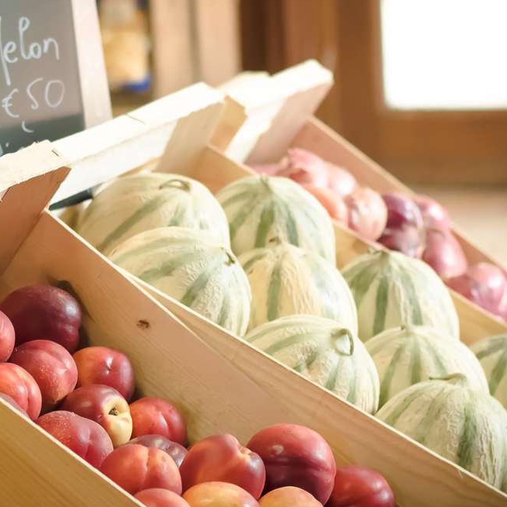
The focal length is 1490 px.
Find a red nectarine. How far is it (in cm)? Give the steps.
Location: (295, 458)
Endpoints: (256, 433), (332, 483)
Span in pixels = √((332 - 256)² + (483 - 433)²) = 91 px
True span ≈ 6.8 cm
Distance from the camera = focal length × true span / span in pixels = 1490 × 6.8 / 91 = 111.3 cm
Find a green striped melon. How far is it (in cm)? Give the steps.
Location: (151, 209)
Endpoints: (80, 217), (219, 205)
Span in pixels = √((219 - 80)² + (217 - 205)²) = 140 px
True span ≈ 12.5 cm
Distance from the camera = focal length × true span / span in pixels = 1490 × 12.5 / 140 = 133.0 cm
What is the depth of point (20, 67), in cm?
133.9
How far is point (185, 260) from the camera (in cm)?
125.2
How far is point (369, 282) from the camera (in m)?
1.375
